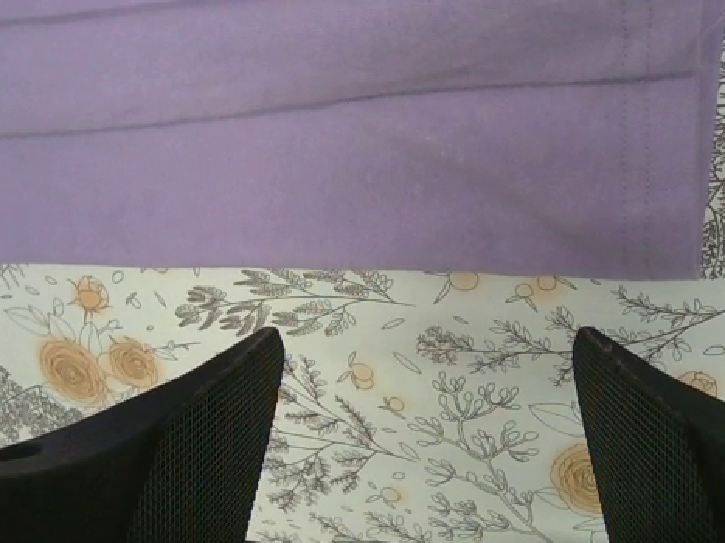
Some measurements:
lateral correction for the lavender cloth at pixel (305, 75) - left by 4.2 cm
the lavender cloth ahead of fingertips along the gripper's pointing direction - 9.9 cm
